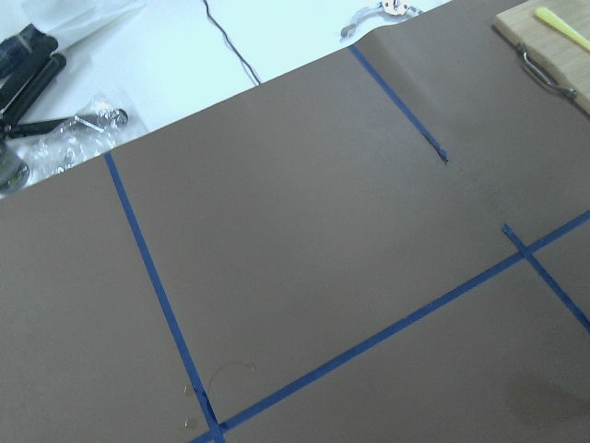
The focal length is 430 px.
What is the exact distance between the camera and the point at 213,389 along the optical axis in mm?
461

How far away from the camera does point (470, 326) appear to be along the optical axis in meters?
0.474

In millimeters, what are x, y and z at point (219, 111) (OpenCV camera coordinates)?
(-111, -165, 628)

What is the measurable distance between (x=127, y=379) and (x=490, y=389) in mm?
388

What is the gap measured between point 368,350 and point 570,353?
0.214 m

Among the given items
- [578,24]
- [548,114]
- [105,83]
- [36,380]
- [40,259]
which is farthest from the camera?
[105,83]

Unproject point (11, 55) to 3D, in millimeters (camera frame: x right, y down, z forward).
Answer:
(-514, -305, 771)

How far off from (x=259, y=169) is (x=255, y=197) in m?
0.043

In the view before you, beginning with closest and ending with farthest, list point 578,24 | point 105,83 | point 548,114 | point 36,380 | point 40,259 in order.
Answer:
point 36,380 < point 40,259 < point 548,114 < point 578,24 < point 105,83

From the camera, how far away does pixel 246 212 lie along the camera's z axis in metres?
0.553

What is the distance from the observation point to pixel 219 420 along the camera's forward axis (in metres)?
0.446

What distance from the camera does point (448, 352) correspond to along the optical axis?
0.464 metres

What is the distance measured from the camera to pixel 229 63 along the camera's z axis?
0.823 m

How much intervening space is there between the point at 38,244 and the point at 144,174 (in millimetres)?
159

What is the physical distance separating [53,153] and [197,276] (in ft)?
1.252

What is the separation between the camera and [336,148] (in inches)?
23.22

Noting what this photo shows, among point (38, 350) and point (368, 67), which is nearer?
point (38, 350)

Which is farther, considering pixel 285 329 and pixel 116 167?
pixel 116 167

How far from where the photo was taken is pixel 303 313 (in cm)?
49.1

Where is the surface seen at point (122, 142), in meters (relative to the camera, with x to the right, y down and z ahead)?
(-0.294, -0.138, 0.727)

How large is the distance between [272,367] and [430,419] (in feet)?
0.562

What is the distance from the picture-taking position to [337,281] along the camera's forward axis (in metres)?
0.505

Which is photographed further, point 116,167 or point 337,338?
point 116,167
